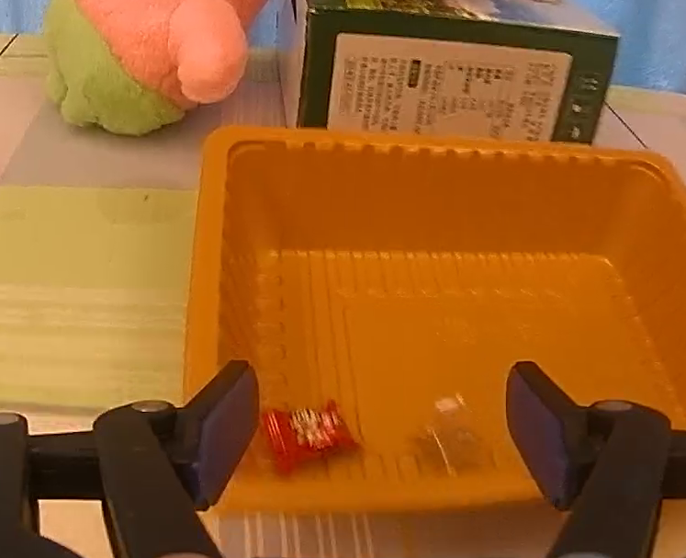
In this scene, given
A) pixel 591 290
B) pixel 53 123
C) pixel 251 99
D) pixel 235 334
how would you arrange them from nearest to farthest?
pixel 235 334
pixel 591 290
pixel 53 123
pixel 251 99

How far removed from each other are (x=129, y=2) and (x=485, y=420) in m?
0.343

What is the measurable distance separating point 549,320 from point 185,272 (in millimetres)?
206

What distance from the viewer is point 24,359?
315 millimetres

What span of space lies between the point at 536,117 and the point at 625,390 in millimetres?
192

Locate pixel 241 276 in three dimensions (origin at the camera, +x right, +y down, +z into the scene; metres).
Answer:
(-0.049, -0.001, 0.329)

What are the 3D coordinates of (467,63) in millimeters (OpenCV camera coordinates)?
(76, -131, 403)

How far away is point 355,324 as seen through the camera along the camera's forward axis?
357 mm

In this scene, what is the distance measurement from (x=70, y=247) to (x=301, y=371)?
0.160 m

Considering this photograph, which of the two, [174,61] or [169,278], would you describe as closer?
[169,278]

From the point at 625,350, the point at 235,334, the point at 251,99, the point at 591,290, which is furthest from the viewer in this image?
the point at 251,99

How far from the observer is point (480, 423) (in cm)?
31.8

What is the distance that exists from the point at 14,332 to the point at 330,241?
0.597 ft

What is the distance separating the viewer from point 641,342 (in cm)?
37.0

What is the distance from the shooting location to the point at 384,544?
270mm

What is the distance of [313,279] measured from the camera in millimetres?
378

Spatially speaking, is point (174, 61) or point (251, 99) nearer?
point (174, 61)

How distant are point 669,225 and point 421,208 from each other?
0.482 feet

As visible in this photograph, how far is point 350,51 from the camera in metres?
0.390

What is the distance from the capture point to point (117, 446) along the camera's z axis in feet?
0.296

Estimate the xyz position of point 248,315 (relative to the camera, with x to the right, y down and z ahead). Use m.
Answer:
(-0.045, 0.018, 0.327)

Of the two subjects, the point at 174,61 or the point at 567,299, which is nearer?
the point at 567,299

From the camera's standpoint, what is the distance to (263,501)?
0.212 m
